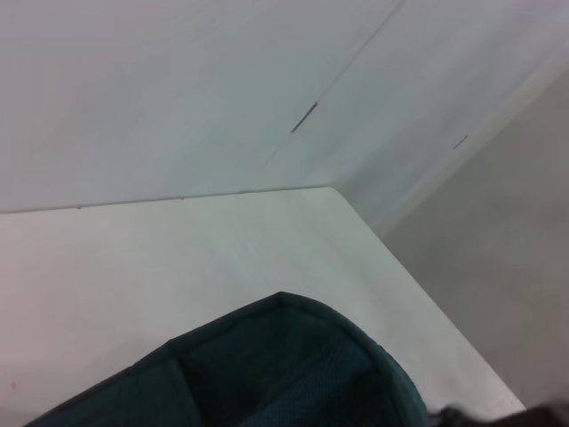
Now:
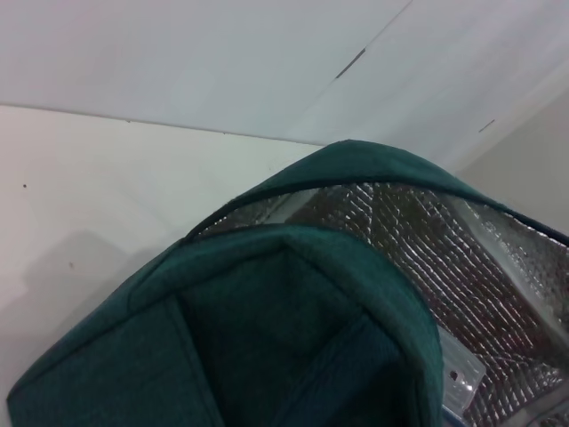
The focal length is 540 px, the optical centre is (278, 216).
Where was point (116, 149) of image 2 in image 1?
[63, 242]
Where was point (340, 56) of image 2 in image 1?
[291, 114]
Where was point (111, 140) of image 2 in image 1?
[58, 232]
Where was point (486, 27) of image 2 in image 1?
[440, 63]
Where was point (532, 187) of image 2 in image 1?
[514, 195]
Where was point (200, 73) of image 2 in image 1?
[145, 155]
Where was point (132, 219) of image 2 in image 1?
[80, 317]
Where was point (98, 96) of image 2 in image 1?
[40, 193]
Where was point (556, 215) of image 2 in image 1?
[540, 221]
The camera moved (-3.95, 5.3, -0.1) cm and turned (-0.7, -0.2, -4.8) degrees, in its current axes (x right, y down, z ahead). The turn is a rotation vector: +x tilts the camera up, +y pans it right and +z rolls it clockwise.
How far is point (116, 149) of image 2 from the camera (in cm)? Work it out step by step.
In image 1: (63, 242)
Lens distortion: small
With the camera's turn undone = (63, 242) rotated by (0.7, 0.2, 4.8) degrees = (64, 217)
Parallax in y = 217 - 149 = 68 px
Pixels from centre = 217 - 216 = 1 px
Depth = (focal length · move down - pixels from centre · move ahead) / parallax = (540 · 5.3 - 1 · (-0.1)) / 68 = (2862 - (-0.1)) / 68 = 2862.1 / 68 = 42.1 cm
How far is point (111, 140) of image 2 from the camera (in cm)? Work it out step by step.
In image 1: (58, 232)
Lens distortion: small
With the camera's turn undone = (58, 232) rotated by (0.7, 0.2, 4.8) degrees = (60, 207)
Parallax in y = 207 - 140 = 67 px
Pixels from centre = 207 - 216 = -9 px
Depth = (focal length · move down - pixels from centre · move ahead) / parallax = (540 · 5.3 - (-9) · (-0.1)) / 67 = (2862 - 0.9) / 67 = 2861.1 / 67 = 42.7 cm
